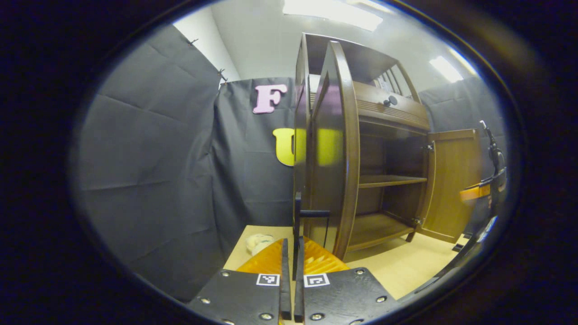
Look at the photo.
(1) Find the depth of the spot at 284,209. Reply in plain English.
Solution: From the viewpoint of this photo, the spot at 284,209 is 21.9 inches away.
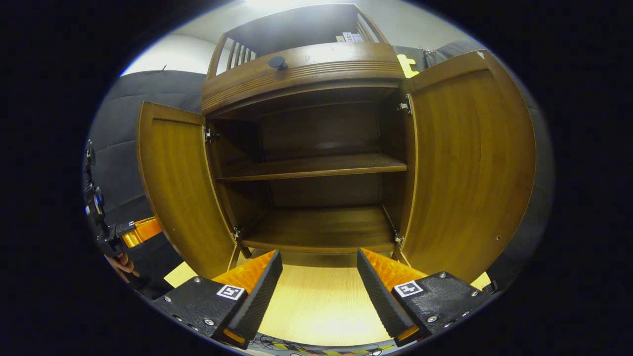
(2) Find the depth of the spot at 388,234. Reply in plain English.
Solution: From the viewpoint of this photo, the spot at 388,234 is 18.1 inches away.
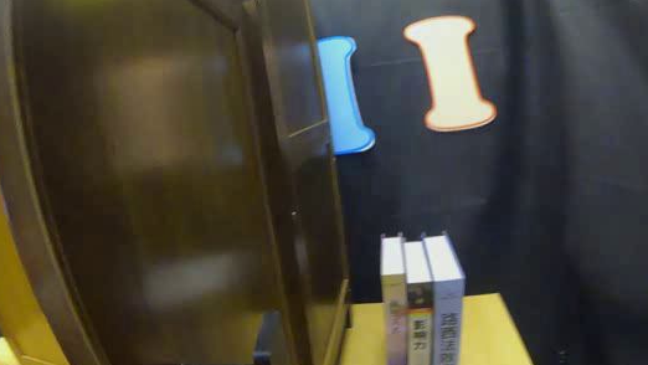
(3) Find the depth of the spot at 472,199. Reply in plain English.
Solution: From the viewpoint of this photo, the spot at 472,199 is 37.9 inches away.
